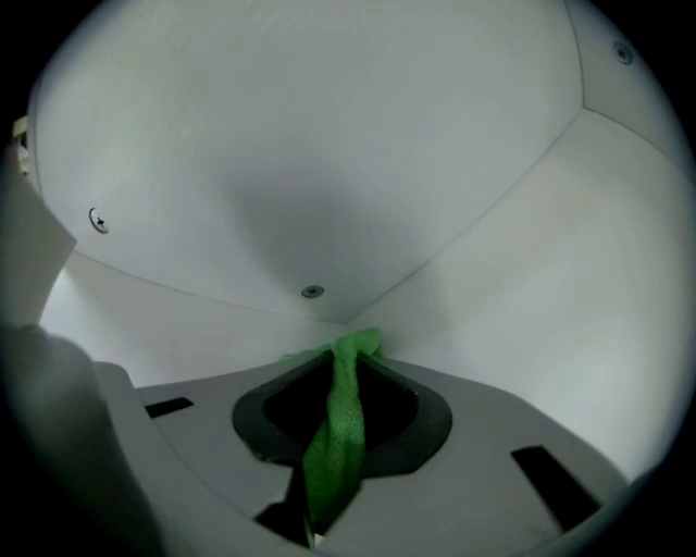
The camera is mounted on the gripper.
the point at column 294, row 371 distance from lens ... 7.4 centimeters
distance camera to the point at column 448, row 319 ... 9.4 centimeters
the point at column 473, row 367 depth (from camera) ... 7.4 centimeters
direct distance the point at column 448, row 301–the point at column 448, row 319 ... 1.1 centimeters
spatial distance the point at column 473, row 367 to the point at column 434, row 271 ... 6.7 centimeters
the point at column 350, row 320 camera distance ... 14.8 centimeters
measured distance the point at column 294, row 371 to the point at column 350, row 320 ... 8.0 centimeters
